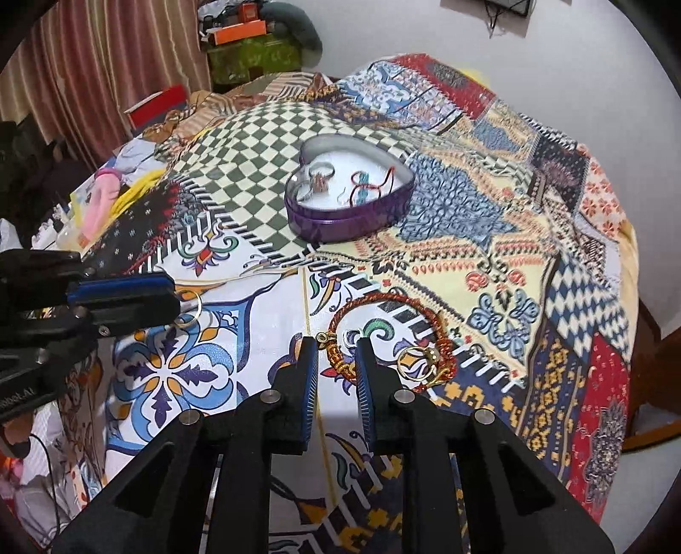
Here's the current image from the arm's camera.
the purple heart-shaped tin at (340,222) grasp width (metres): 0.093
